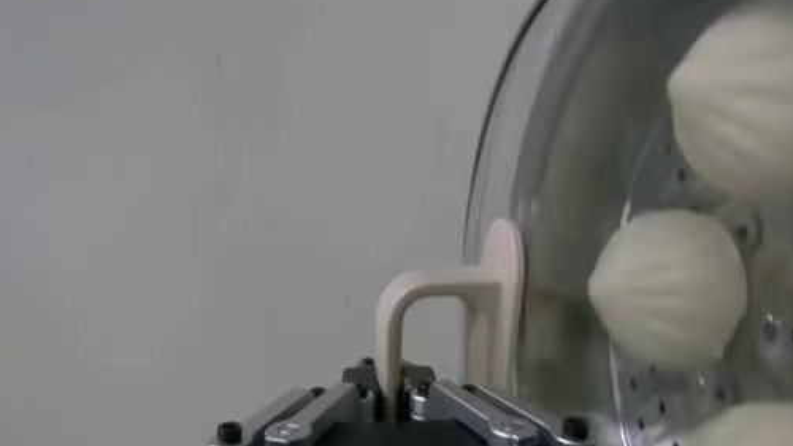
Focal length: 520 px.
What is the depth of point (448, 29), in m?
0.489
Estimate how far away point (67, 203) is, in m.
0.500
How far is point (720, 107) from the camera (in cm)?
18.3
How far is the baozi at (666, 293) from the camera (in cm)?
23.8
